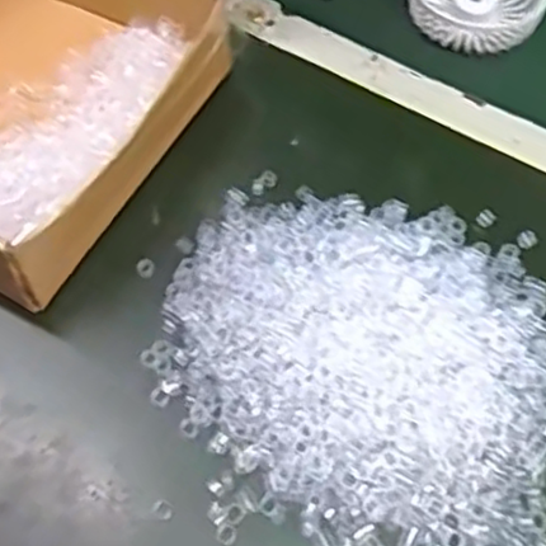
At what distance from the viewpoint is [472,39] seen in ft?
1.843

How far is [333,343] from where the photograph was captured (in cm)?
40.7

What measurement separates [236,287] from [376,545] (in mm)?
137

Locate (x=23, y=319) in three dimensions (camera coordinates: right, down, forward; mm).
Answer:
(-135, 25, 443)

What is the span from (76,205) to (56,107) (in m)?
0.112

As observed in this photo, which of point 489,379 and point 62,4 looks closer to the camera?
point 489,379

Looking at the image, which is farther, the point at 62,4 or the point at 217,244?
the point at 62,4

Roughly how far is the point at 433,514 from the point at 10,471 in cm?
19.7

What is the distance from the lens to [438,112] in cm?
51.4

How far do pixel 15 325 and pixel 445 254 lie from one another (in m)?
0.230

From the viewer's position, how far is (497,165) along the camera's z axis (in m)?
0.492

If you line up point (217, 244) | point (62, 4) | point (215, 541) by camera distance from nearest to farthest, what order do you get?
1. point (215, 541)
2. point (217, 244)
3. point (62, 4)

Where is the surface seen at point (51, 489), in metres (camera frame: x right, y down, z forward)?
(-0.106, 0.103, 0.400)

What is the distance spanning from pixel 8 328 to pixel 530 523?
0.270 m

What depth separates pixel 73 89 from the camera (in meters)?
0.491

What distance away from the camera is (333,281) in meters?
0.426

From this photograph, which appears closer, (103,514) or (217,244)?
(103,514)

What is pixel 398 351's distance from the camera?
406mm

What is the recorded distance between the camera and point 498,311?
0.428 m

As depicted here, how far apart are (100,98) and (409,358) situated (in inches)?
8.99

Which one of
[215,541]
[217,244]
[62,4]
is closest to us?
[215,541]

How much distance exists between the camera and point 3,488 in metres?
0.398

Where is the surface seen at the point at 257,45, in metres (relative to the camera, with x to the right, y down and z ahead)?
(-0.010, -0.145, 0.520)
